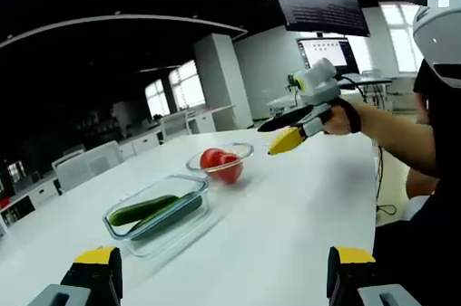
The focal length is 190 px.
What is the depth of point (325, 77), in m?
0.275
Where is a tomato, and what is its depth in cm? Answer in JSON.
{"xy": [210, 157], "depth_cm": 46.6}
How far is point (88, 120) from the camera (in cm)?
303.3
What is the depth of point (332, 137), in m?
0.557
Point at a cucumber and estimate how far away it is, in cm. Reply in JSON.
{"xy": [130, 214], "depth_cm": 29.7}
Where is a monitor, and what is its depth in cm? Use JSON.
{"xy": [336, 49], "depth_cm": 78.2}
